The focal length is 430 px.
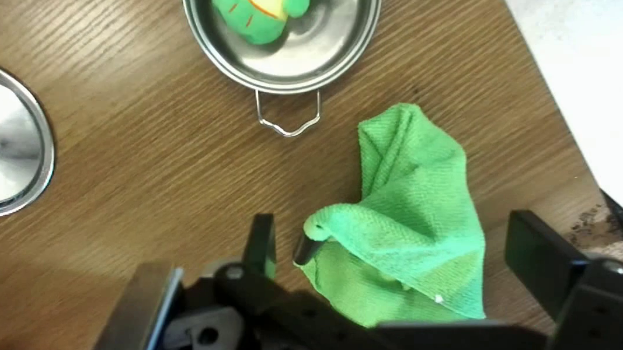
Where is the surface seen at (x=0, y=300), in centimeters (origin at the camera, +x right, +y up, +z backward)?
(-21.0, -8.5, -29.4)

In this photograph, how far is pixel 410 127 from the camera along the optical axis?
0.237 m

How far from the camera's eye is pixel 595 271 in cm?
11.3

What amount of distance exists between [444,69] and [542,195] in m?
0.107

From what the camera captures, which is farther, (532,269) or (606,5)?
(606,5)

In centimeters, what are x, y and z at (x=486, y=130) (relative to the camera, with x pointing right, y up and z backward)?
(10.9, 2.7, -26.5)

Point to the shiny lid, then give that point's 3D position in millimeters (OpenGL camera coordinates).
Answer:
[11,139], at (-178, 21, -259)

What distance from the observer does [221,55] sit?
8.95 inches

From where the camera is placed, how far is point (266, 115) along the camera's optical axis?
10.32 inches

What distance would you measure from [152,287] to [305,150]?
0.565 feet

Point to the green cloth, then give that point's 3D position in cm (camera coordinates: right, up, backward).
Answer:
(414, 221), at (5.1, -2.3, -21.0)

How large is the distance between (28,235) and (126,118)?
0.104m

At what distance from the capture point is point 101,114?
0.260 m

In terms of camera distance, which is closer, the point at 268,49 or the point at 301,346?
the point at 301,346

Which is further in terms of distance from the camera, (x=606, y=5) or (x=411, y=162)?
(x=606, y=5)

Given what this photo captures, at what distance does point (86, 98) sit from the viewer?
0.258 m

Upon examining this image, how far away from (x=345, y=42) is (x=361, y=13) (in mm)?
18

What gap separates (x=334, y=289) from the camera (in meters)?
0.249

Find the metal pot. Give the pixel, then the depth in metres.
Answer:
(314, 46), 0.250 metres

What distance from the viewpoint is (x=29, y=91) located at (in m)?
0.255
